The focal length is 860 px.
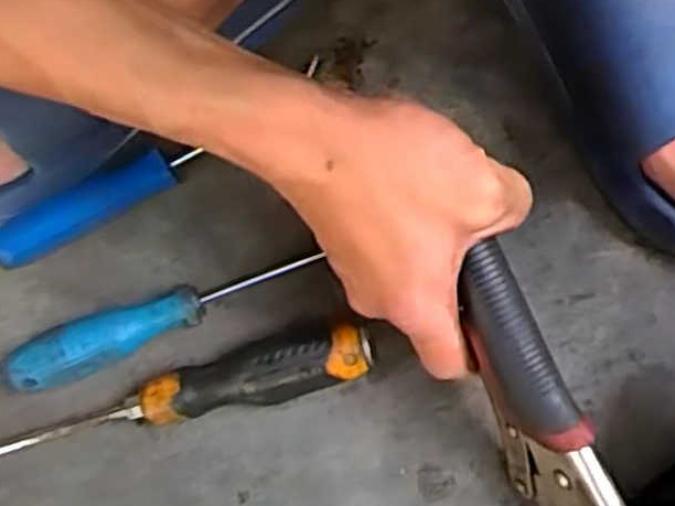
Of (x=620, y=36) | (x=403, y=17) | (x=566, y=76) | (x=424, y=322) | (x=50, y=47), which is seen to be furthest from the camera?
(x=403, y=17)

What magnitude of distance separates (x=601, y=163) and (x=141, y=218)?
24.7 cm

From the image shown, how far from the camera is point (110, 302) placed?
0.459 m

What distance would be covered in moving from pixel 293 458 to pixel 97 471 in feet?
0.315

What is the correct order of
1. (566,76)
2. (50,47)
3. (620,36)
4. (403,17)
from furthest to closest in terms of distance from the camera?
1. (403,17)
2. (566,76)
3. (620,36)
4. (50,47)

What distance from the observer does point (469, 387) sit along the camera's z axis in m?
0.423

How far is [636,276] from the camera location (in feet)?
1.406

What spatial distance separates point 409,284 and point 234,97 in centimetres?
9.8

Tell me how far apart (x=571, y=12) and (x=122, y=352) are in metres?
0.282

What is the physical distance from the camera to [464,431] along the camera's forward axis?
416 millimetres

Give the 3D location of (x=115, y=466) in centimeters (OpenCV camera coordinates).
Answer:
(-10.8, 10.4, 42.7)

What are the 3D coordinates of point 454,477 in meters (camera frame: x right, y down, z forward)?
(0.056, 0.106, 0.408)

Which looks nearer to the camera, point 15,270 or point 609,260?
point 609,260

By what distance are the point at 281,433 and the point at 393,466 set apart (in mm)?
57

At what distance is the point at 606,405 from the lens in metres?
0.410

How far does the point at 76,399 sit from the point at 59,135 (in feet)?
0.461

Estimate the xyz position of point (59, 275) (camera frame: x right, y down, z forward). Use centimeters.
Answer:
(-15.1, 1.2, 47.7)

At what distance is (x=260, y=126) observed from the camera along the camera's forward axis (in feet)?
1.032

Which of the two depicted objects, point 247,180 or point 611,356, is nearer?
point 611,356

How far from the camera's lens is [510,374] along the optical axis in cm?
35.4

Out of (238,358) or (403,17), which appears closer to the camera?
(238,358)

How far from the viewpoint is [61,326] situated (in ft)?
1.454

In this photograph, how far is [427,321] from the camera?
345 millimetres
